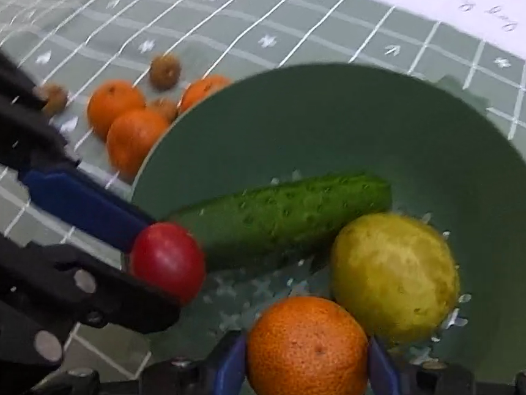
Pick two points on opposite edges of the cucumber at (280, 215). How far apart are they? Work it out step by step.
Actual span ≈ 3.5 cm
Edge pixels: (275, 185), (288, 254)
Span in the image = sqrt((288 - 275)^2 + (254 - 185)^2) = 70 px
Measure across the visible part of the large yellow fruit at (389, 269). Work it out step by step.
Actual span ≈ 6.6 cm
Edge pixels: (346, 226), (442, 321)
Span in the image = sqrt((442 - 346)^2 + (321 - 226)^2) = 135 px
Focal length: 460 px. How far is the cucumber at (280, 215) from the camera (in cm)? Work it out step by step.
Depth = focal length * actual span / span in the image = 460 * 3.5 / 70 = 23.0 cm
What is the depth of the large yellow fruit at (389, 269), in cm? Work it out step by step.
Depth = focal length * actual span / span in the image = 460 * 6.6 / 135 = 22.5 cm
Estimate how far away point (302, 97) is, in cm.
25.2
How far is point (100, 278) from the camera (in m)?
0.12
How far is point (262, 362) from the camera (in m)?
0.14
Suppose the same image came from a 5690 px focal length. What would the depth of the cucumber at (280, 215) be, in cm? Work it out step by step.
Depth = focal length * actual span / span in the image = 5690 * 3.5 / 70 = 284.5 cm
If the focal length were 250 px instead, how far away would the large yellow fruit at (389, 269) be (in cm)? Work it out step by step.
Depth = focal length * actual span / span in the image = 250 * 6.6 / 135 = 12.2 cm
